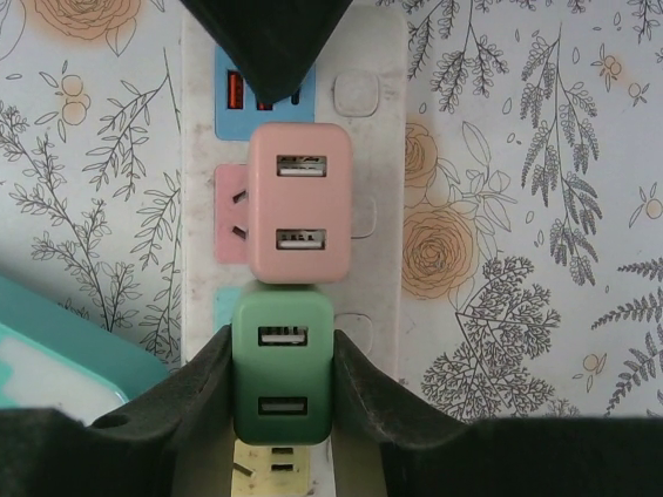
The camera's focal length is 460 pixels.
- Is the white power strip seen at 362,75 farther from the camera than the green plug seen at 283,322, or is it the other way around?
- The white power strip
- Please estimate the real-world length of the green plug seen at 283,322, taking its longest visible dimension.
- Approx. 40mm
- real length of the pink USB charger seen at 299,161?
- Approx. 39mm
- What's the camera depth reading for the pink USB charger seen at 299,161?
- Approx. 114mm
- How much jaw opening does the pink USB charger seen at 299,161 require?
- Approx. 25mm
